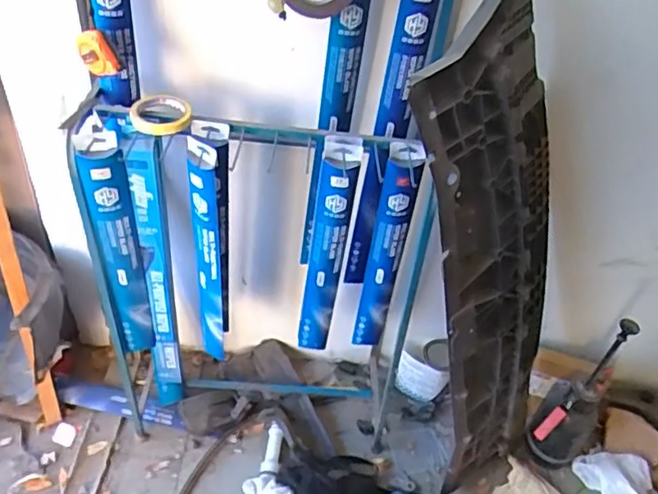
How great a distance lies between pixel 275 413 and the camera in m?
1.585

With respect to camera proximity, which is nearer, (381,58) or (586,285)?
(381,58)

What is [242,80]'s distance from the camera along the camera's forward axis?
116.8 centimetres

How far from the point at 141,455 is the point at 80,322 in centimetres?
39.1

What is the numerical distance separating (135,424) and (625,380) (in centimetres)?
133.3

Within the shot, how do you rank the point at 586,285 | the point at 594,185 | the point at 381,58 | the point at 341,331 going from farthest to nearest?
the point at 341,331 → the point at 586,285 → the point at 594,185 → the point at 381,58

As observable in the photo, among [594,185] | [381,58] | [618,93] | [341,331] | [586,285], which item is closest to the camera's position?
[381,58]

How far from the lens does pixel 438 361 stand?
63.91 inches

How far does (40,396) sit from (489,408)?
3.515ft

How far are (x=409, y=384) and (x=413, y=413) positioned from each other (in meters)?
0.081

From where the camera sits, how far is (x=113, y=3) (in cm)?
97.6

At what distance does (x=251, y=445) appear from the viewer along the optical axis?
1.535 meters

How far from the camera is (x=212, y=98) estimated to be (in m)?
1.213

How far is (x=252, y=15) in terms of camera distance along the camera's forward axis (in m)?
1.007

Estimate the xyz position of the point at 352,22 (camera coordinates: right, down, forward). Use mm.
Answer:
(38, -366, 1014)

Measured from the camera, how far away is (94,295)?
1.587m

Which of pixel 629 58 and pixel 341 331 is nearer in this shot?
pixel 629 58

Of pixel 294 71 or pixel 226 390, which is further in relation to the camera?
pixel 226 390

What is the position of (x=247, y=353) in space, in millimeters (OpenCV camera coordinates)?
(-225, 292, 1709)

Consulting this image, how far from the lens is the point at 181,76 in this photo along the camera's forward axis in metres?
1.172

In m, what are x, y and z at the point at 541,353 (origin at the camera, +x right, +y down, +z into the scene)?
(0.541, 0.270, 1.577)

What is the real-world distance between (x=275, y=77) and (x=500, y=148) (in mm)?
433

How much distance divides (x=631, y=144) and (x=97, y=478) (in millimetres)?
1378
